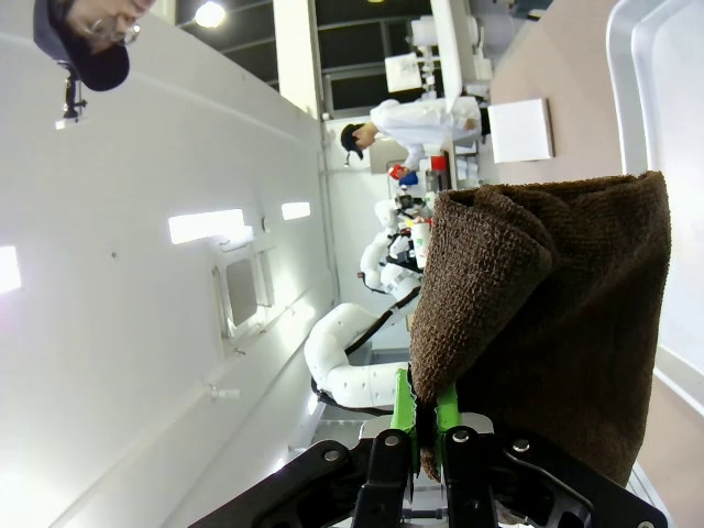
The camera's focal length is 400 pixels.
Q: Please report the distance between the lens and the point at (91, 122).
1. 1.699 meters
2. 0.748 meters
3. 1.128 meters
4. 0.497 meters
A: 1.
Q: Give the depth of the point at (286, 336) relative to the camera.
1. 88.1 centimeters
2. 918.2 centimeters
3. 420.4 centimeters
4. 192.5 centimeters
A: 3.
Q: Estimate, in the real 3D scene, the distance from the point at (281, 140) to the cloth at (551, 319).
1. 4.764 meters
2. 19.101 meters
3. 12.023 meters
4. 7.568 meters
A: 1.
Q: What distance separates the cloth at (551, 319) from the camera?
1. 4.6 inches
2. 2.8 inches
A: 1.
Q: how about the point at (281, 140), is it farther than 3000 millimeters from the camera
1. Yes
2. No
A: 1.
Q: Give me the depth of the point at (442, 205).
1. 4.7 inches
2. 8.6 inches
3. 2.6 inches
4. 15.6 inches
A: 1.
